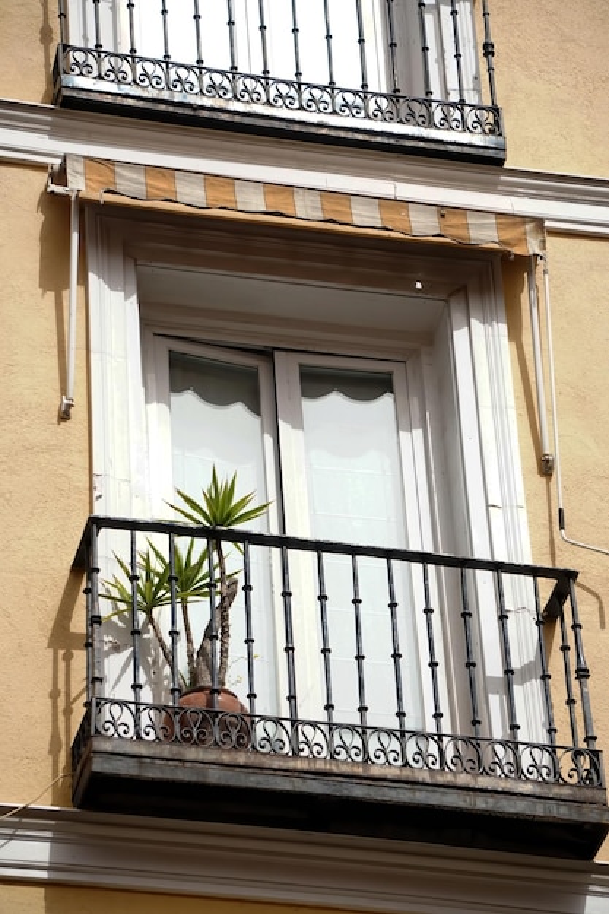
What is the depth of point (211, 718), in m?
10.406
